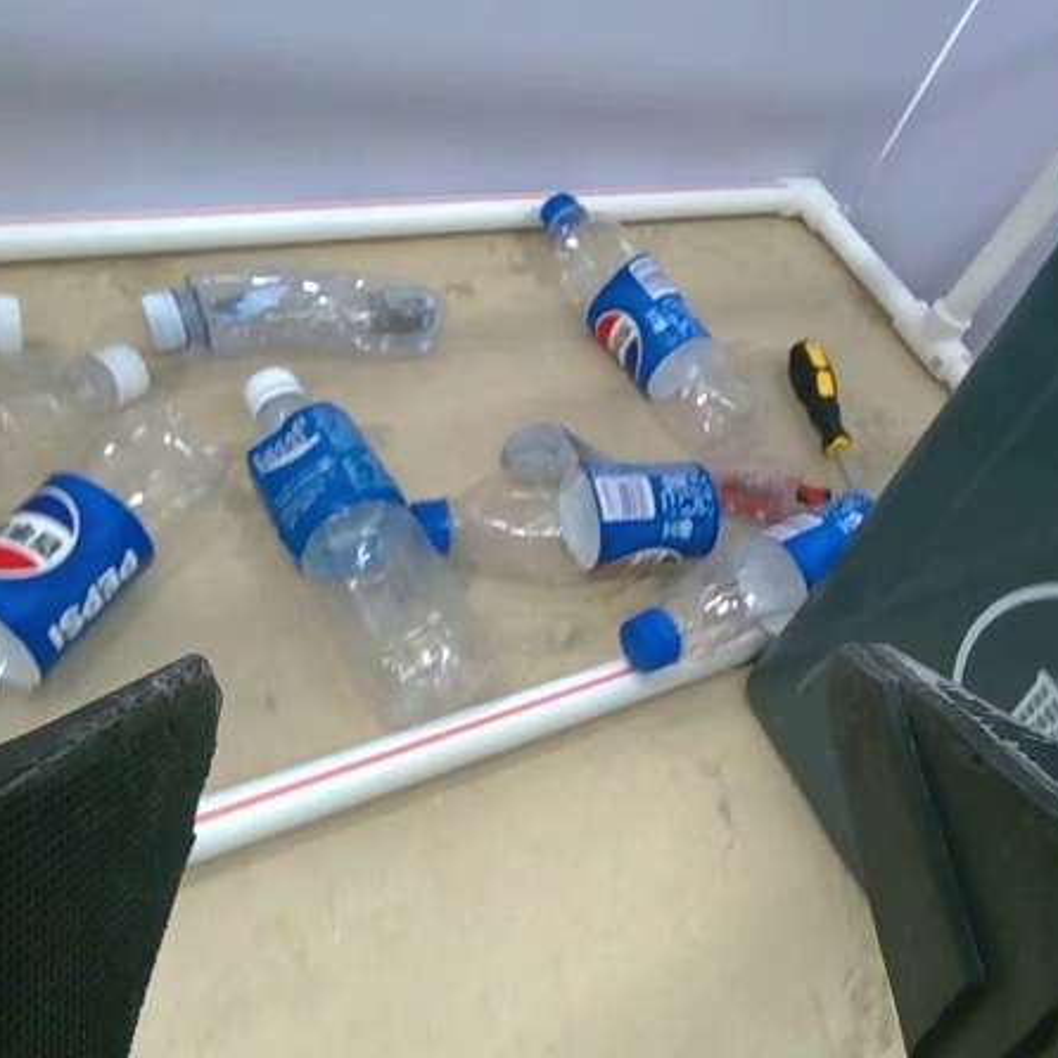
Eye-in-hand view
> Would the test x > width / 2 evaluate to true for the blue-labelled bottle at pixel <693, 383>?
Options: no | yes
yes
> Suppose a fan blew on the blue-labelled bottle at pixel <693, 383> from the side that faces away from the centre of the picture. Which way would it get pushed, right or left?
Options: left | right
left
